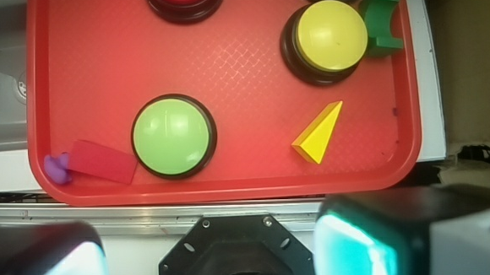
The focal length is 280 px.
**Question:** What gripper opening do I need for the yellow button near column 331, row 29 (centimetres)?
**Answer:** 7.0 cm or so.

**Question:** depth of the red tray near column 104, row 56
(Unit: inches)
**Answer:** Looks like 11.6 in.

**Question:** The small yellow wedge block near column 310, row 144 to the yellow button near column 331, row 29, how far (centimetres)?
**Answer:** 11.2 cm

